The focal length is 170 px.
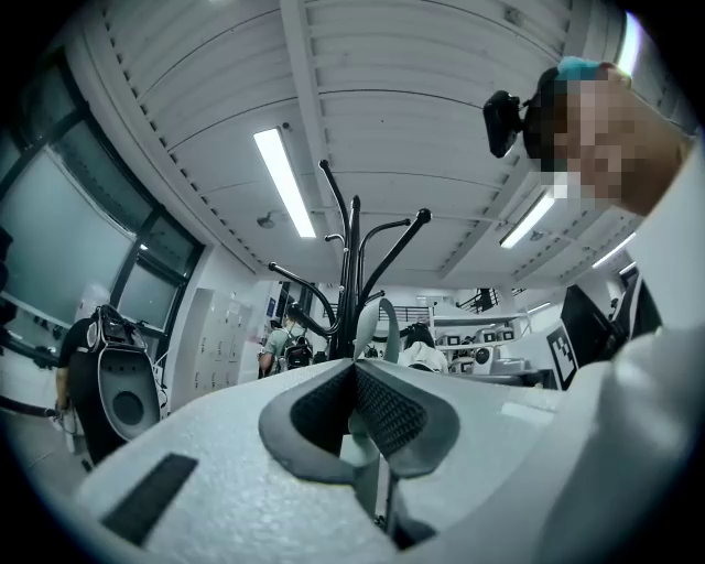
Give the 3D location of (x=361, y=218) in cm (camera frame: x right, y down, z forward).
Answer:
(10.6, -79.6, 211.3)

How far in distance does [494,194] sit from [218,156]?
3.129 m

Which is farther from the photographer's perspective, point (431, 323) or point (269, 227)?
point (431, 323)

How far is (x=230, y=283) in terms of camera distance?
8.664 ft

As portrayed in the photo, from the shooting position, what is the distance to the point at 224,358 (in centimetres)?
194.5

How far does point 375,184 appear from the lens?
164.4 centimetres

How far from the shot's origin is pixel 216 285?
2305 mm

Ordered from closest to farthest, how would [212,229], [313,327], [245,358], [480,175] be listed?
[313,327]
[480,175]
[212,229]
[245,358]

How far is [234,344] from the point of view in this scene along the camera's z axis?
2.172m

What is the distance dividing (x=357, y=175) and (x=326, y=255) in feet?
5.319

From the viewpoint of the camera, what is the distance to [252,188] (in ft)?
5.572

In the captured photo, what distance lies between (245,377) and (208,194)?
294.5cm

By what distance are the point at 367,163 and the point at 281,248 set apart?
2.096 m

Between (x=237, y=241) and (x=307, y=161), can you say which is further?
(x=237, y=241)

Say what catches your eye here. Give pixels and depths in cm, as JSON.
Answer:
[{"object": "coat rack", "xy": [350, 252], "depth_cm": 36.7}]

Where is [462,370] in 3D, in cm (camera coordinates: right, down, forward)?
(163.6, 138.8, 207.0)

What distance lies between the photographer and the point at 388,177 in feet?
5.108

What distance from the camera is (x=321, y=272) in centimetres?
339.3
